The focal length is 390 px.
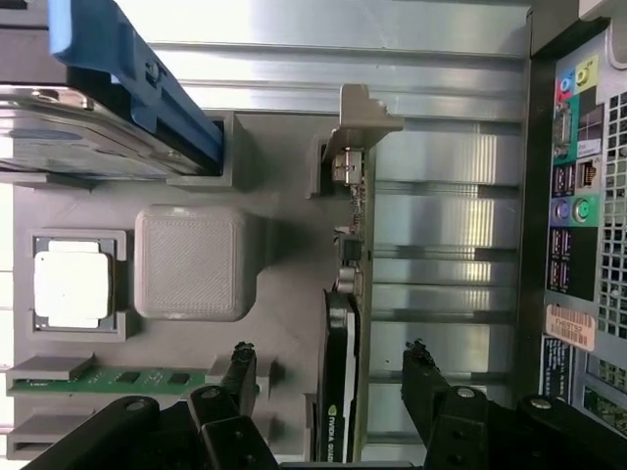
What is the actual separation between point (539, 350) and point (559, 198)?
90mm

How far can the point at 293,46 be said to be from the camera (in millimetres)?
236

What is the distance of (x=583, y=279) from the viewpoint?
0.196 meters

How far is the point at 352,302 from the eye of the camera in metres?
0.163

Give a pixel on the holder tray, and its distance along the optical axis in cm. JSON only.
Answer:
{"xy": [283, 294], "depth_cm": 23.6}

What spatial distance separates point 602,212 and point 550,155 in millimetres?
52

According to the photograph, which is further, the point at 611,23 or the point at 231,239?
the point at 611,23

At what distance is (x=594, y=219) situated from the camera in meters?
0.190

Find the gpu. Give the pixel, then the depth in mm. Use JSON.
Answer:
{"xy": [341, 391], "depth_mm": 162}

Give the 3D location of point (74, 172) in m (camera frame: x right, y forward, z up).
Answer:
(-0.125, 0.201, 0.035)

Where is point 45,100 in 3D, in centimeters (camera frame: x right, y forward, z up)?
(-6.1, 8.8, 3.2)

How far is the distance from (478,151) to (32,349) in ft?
0.980

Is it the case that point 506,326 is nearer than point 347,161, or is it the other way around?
point 347,161

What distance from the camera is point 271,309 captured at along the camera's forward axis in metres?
0.236

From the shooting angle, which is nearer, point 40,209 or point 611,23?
point 611,23

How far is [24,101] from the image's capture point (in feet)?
0.291

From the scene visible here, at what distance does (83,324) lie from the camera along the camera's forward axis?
221 millimetres

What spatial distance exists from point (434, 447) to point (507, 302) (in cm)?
19.1

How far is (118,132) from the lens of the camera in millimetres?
115
